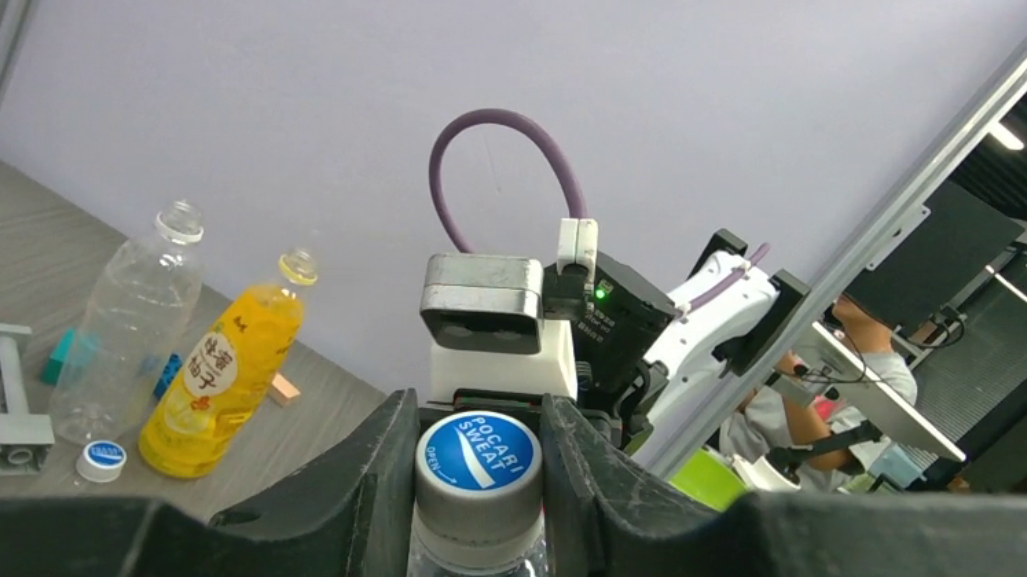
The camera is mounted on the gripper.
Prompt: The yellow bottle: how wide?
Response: ~2.5 in

